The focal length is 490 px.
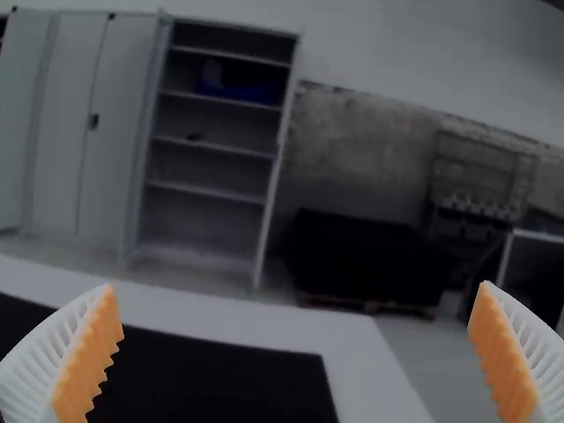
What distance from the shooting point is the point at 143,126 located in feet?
10.853

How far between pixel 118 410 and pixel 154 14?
322.7 centimetres

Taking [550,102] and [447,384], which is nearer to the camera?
[447,384]

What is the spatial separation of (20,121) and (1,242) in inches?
37.48

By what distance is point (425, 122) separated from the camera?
389.0cm

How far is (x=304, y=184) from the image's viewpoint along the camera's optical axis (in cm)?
397.4

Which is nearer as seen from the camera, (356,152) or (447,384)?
(447,384)

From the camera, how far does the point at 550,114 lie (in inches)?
153.71

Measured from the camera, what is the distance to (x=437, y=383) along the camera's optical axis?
2.392m

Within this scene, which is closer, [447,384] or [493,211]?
[447,384]

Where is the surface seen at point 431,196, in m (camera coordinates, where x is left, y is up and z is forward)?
(-1.200, 0.199, 3.951)

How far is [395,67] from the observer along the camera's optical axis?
12.437 feet

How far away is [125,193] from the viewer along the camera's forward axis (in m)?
3.276

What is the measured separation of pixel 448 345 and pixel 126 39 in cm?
314.1

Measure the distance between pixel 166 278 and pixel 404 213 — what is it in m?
2.033

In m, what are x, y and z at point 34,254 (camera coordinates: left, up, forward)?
(1.818, -0.241, 3.046)

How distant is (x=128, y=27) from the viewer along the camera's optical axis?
319.5 centimetres

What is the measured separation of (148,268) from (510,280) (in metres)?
2.549

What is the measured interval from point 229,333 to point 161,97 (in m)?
3.015

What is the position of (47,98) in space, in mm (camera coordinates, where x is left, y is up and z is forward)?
(1897, 963, 3274)

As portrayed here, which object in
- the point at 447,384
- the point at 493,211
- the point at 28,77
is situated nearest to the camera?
the point at 447,384

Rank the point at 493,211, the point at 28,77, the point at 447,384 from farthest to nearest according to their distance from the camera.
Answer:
the point at 493,211 → the point at 28,77 → the point at 447,384

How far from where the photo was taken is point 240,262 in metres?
3.825
